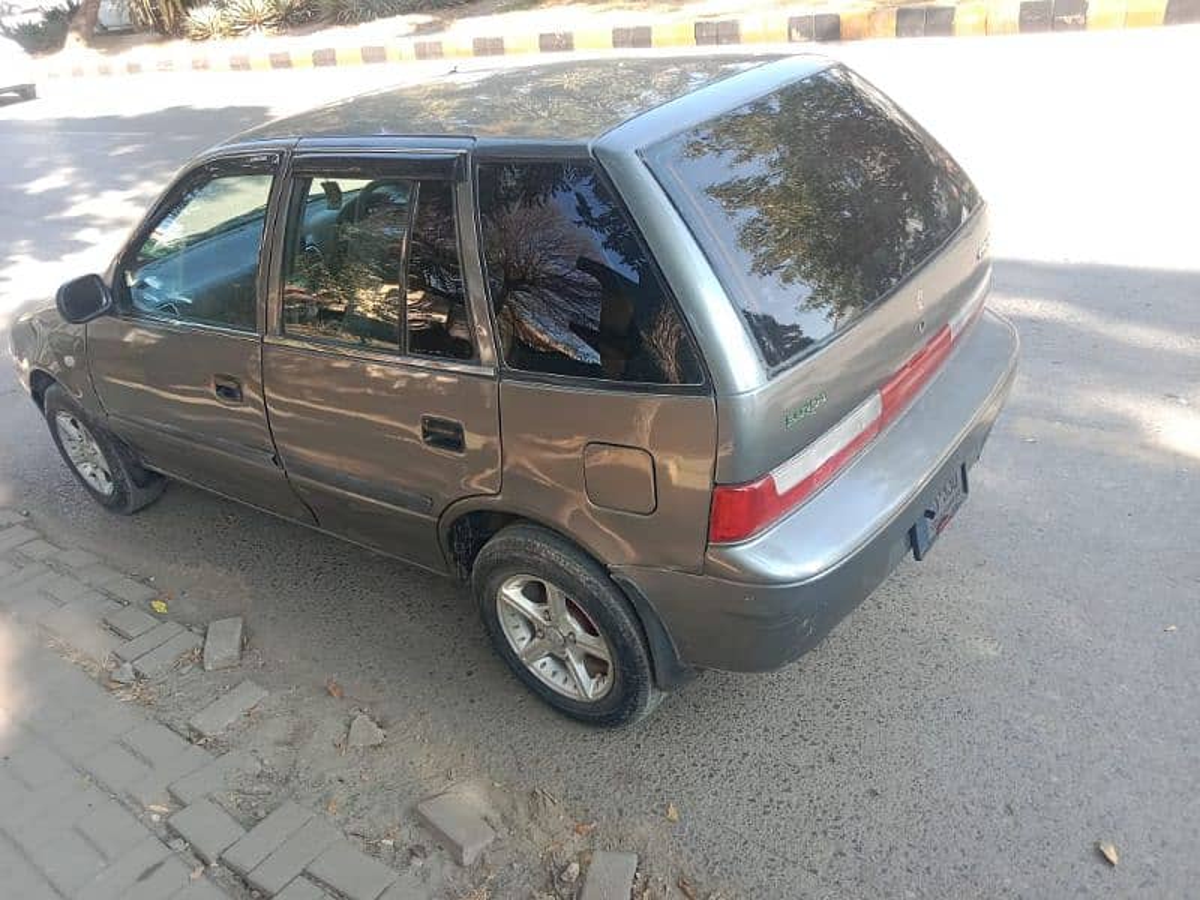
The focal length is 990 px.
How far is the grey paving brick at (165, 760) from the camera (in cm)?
300.4
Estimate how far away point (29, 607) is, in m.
3.82
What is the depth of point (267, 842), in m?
2.68
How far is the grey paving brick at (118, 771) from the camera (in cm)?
297.9
